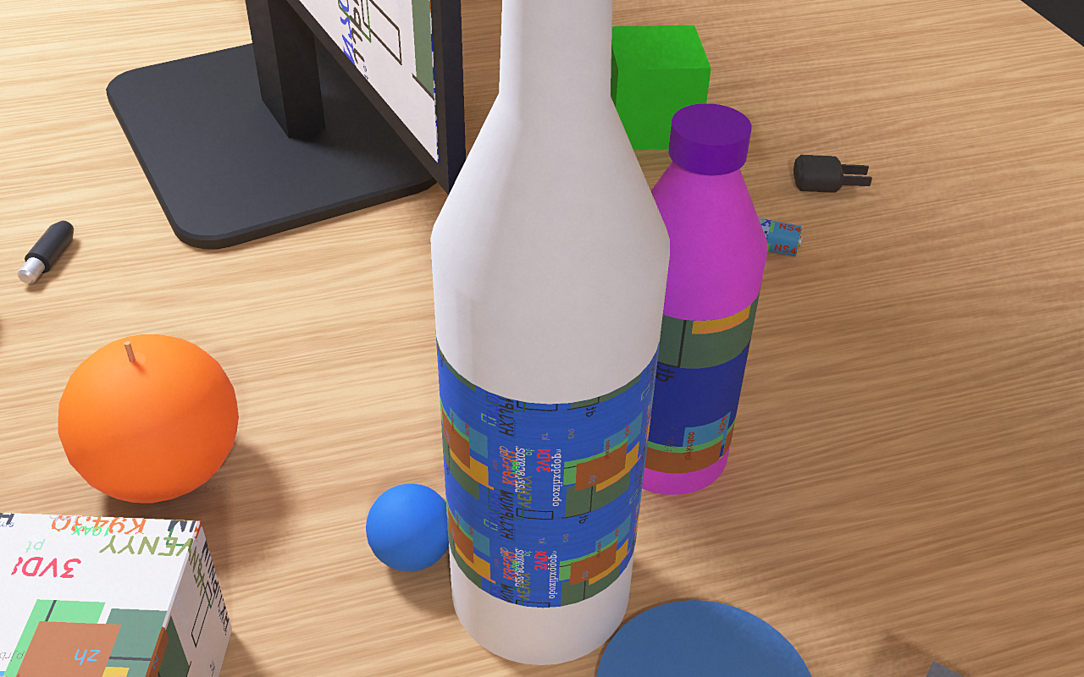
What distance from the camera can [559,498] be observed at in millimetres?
383

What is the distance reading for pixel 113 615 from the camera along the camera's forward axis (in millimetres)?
383

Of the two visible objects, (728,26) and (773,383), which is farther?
(728,26)

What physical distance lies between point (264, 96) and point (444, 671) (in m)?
0.443

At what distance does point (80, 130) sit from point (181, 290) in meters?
0.195

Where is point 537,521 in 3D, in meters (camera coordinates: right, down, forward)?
(-0.002, 0.064, 0.391)

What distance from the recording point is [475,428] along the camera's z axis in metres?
0.371

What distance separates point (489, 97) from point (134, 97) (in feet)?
0.787

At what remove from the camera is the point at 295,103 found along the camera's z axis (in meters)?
0.709

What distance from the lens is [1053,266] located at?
2.142ft

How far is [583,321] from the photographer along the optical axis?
0.331 meters

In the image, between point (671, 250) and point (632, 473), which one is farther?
point (671, 250)

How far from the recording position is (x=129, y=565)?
0.398 m

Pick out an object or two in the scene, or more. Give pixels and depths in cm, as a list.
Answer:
- cube [655, 79]: 70.4 cm
- bottle [703, 298]: 44.0 cm

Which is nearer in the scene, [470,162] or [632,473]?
[470,162]

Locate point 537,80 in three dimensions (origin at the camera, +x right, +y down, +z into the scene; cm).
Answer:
(-0.1, -6.9, 30.2)

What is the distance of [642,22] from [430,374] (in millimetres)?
421

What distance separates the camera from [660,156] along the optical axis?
0.733m
